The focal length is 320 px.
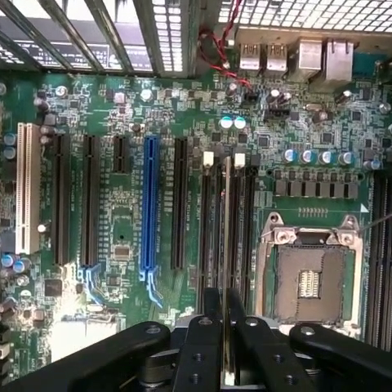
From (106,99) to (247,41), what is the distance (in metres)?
0.102

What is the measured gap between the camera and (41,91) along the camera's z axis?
0.221 m

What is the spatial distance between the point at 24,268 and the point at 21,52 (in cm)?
13.8

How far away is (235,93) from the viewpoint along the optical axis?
0.225 metres

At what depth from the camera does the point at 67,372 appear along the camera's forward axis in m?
0.076

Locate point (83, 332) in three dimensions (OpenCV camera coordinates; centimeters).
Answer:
(-7.9, 9.6, 22.3)

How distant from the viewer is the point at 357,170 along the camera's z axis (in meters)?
0.230

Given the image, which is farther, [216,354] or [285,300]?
[285,300]

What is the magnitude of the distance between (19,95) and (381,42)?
0.240 meters

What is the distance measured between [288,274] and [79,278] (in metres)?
0.149

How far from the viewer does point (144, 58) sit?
0.198m

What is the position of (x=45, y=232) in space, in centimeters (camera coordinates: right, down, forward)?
(-10.5, 2.6, 22.4)

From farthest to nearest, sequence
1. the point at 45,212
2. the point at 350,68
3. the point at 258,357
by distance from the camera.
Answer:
the point at 45,212 → the point at 350,68 → the point at 258,357

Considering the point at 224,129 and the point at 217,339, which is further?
the point at 224,129

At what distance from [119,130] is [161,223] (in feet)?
0.234

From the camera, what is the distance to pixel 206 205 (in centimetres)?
22.5

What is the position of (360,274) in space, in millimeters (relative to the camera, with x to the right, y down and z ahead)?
(120, 57, 232)

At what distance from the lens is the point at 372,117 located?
230 millimetres

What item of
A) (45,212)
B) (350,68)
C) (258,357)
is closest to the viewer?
(258,357)

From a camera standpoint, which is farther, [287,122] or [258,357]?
[287,122]

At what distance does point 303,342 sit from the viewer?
9.5 centimetres

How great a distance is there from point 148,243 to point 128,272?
0.029m

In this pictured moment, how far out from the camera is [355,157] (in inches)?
9.06
